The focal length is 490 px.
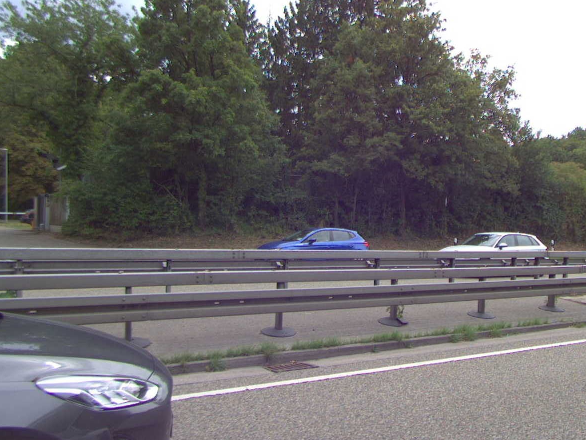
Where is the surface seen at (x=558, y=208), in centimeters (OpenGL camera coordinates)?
(2092, 94, -3694)

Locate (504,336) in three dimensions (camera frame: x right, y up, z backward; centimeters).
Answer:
(312, -166, -693)

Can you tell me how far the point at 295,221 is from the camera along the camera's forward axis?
26.4 meters

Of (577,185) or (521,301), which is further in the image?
(577,185)

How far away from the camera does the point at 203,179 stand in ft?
78.1

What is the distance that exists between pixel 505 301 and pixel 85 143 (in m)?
25.4

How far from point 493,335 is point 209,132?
15.7 m

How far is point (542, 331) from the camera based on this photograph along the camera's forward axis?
7266 millimetres

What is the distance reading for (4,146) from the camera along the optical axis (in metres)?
47.0

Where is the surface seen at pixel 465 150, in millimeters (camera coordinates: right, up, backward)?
(9707, 3768, -26951)

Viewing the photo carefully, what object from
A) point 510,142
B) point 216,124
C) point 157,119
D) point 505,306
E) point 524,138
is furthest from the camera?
point 524,138

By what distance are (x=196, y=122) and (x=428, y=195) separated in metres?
14.9

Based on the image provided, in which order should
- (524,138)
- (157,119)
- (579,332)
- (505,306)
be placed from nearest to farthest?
(579,332)
(505,306)
(157,119)
(524,138)

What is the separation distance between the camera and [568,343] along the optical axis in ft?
21.0

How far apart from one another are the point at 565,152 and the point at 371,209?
56.3 metres

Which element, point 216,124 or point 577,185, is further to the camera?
point 577,185

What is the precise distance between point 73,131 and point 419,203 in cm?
1976

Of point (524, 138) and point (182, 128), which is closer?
point (182, 128)

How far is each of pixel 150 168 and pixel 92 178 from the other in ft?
12.6

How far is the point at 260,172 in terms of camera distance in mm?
25652

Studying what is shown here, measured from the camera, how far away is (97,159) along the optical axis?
944 inches

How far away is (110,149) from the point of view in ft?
72.3

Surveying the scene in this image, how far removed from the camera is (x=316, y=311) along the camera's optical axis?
25.4ft
